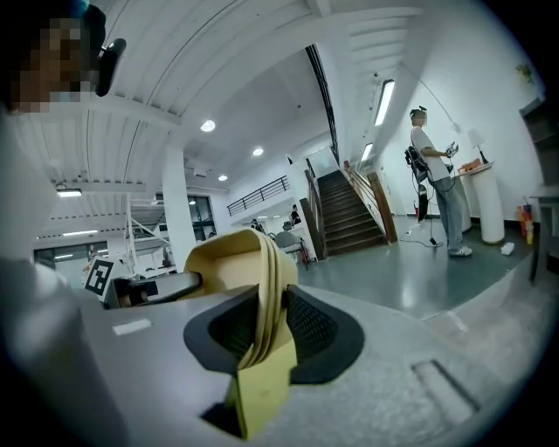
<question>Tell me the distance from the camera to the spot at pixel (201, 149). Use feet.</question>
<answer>Estimated at 17.6 feet.</answer>
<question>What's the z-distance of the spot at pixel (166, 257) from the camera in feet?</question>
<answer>About 16.2 feet.</answer>
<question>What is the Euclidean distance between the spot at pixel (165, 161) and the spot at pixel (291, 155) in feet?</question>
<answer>They're about 23.3 feet apart.</answer>
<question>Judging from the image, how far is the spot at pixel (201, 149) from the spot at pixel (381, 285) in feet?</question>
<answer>Roughly 24.8 feet.</answer>
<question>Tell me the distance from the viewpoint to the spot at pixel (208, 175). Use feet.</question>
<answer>Close to 24.3 feet.</answer>
